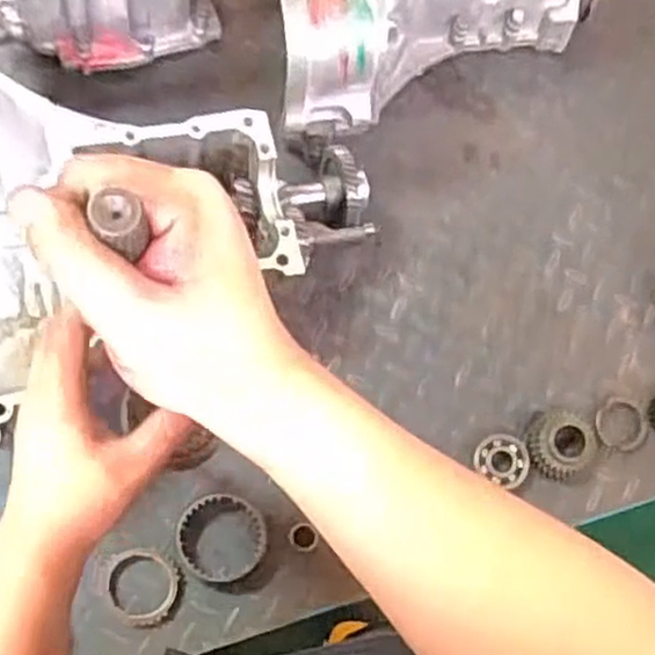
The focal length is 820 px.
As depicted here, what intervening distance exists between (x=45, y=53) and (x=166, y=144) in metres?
0.181

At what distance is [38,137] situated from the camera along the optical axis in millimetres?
675

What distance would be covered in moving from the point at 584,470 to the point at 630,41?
0.446 meters

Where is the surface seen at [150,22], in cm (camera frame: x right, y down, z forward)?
(-15.5, -25.4, 80.8)

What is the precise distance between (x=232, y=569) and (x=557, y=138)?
0.533m

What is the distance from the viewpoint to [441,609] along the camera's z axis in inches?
12.09

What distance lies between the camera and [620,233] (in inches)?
33.28

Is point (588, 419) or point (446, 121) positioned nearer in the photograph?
point (588, 419)

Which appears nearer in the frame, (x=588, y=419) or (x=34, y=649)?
(x=34, y=649)

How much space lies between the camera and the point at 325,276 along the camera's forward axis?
0.802 metres

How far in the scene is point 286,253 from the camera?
2.274 feet

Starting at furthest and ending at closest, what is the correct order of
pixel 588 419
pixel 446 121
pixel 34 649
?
pixel 446 121
pixel 588 419
pixel 34 649

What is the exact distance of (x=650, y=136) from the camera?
893 millimetres

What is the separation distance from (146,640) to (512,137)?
59.4cm

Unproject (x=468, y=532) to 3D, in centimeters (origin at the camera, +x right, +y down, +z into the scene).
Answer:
(5.5, 8.0, 30.6)

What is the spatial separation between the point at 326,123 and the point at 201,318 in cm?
53.3

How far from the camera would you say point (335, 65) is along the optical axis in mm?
733

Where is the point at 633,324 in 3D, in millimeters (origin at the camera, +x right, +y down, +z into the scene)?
(297, 3, 810)

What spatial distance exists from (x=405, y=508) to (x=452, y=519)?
19 mm

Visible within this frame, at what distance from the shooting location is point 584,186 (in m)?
0.863

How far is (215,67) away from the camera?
0.880m

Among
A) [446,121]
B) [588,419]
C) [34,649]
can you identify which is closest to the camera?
[34,649]
